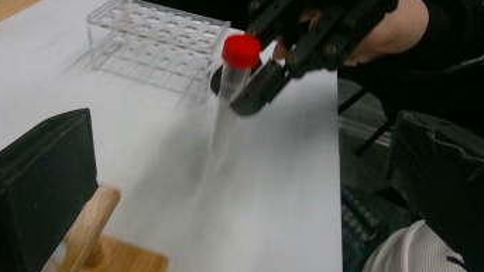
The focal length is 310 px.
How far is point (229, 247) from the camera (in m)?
0.247
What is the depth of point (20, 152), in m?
0.062
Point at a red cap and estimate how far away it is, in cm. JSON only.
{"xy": [242, 50], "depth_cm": 17.1}
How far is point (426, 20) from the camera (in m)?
0.239
